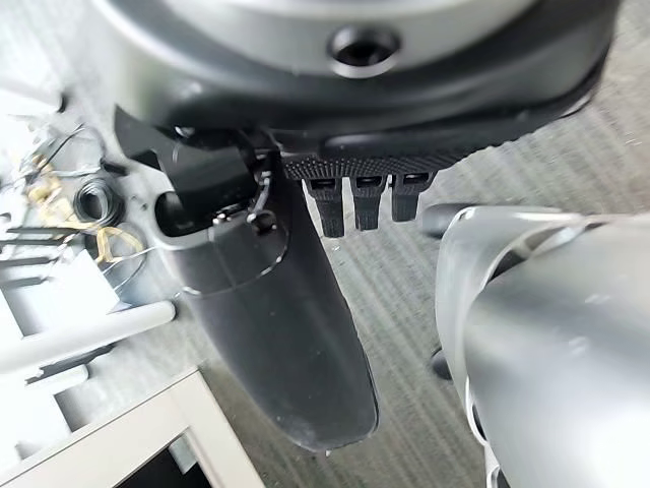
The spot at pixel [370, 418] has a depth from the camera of 0.104 m.
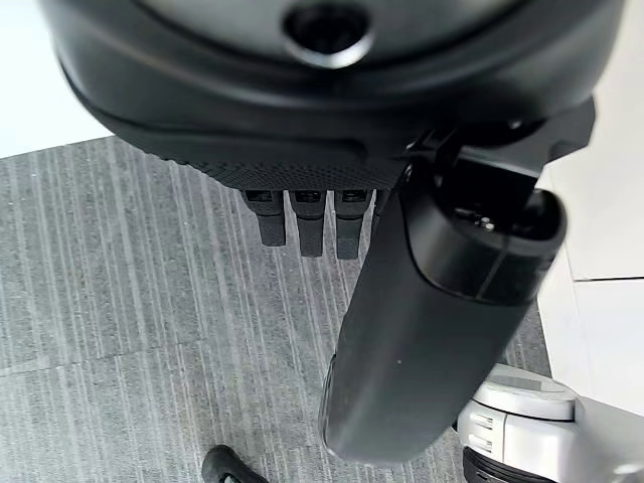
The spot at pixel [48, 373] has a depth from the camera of 0.541 m.
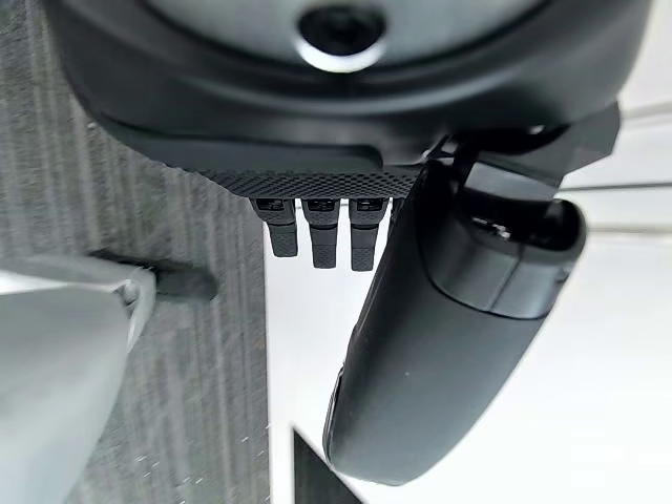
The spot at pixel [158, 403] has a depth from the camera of 0.587 m.
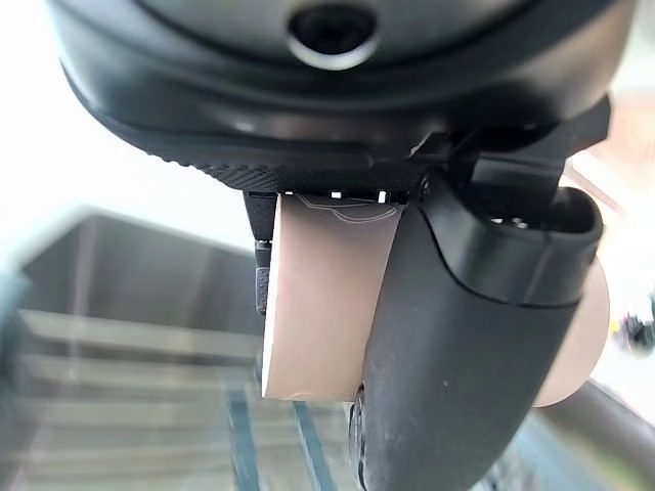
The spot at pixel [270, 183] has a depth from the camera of 0.098 m.
